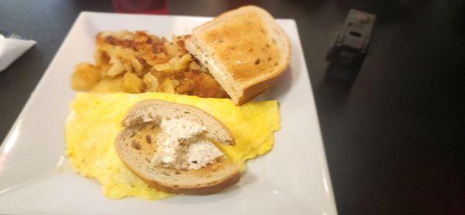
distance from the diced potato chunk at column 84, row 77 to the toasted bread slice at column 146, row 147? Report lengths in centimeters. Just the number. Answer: 10.8
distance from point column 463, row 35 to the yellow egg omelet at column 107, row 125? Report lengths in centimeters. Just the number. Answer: 46.9
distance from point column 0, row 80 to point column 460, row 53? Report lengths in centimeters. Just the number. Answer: 53.2
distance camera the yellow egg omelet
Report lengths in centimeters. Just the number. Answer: 39.5
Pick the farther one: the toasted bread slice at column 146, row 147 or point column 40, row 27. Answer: point column 40, row 27
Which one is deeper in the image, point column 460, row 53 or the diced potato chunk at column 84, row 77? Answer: point column 460, row 53
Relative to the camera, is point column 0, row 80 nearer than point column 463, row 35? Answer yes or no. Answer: Yes
